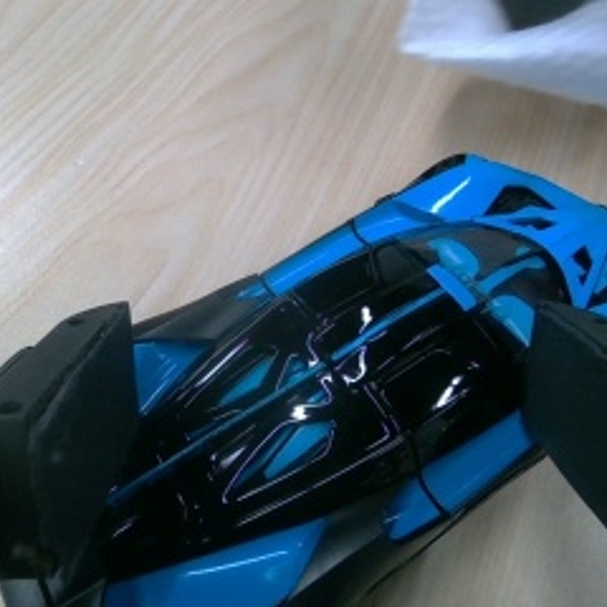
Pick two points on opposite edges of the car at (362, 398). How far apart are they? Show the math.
Physical size ~ 5.5 cm
Edge pixels: (287, 258), (437, 537)
Apparent size = sqrt((437 - 287)**2 + (537 - 258)**2) = 317 px
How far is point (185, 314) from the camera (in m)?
0.10
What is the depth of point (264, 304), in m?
0.10
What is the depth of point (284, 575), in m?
0.08
